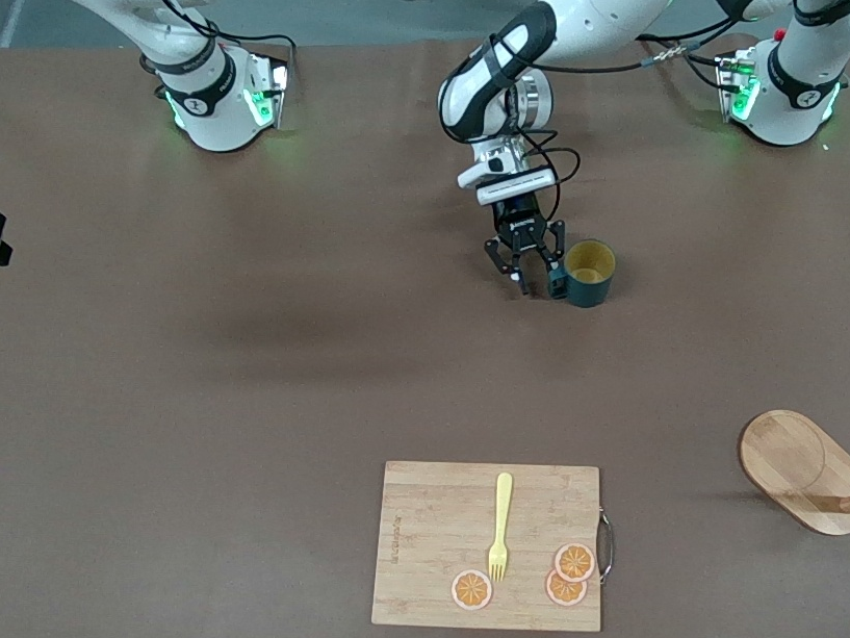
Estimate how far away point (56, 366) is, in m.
1.144
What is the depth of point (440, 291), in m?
1.184
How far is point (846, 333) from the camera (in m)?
1.142
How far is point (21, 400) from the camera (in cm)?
112.2
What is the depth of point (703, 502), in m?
1.044
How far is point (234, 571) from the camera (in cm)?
102.5
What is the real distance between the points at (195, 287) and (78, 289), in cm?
20.1
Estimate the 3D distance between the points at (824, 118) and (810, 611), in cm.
87.5
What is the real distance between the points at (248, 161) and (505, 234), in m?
0.531
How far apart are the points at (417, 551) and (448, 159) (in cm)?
70.1
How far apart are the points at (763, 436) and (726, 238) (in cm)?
35.8
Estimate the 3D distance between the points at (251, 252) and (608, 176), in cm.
65.8
